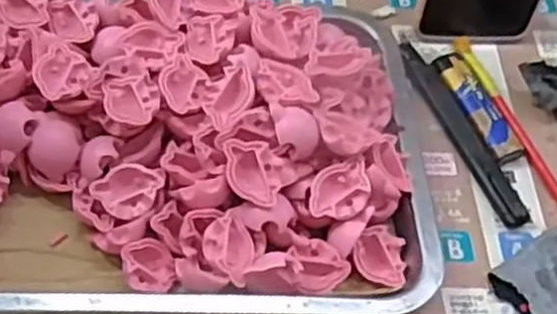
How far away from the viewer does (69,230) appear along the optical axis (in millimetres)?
394

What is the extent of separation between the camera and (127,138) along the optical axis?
0.402m

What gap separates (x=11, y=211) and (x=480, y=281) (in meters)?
0.257

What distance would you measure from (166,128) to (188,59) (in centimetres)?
4.0

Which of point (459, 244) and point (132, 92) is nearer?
point (132, 92)

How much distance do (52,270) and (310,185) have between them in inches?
5.67

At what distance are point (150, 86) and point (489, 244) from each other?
0.686 ft

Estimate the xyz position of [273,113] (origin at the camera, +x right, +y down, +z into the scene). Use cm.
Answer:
(-0.3, -2.2, 39.7)

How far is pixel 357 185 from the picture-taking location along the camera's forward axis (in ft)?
1.317

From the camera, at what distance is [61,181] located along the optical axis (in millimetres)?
396

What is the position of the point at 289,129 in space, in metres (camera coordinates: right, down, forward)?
(0.005, -0.014, 0.397)

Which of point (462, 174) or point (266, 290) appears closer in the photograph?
point (266, 290)

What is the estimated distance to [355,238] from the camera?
1.312 ft

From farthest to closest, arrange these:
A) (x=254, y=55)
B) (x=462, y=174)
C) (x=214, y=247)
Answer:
(x=462, y=174)
(x=254, y=55)
(x=214, y=247)

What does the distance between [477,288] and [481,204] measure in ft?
0.184

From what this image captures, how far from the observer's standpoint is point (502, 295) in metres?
0.421

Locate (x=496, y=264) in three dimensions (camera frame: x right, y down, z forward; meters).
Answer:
(0.119, 0.060, 0.434)

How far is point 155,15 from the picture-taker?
1.375ft

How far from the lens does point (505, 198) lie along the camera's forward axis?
451 mm

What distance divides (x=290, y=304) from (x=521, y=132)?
19.2cm

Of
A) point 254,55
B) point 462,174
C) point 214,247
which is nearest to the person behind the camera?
point 214,247

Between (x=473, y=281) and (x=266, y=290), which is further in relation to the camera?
(x=473, y=281)

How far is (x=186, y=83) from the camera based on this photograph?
410 mm
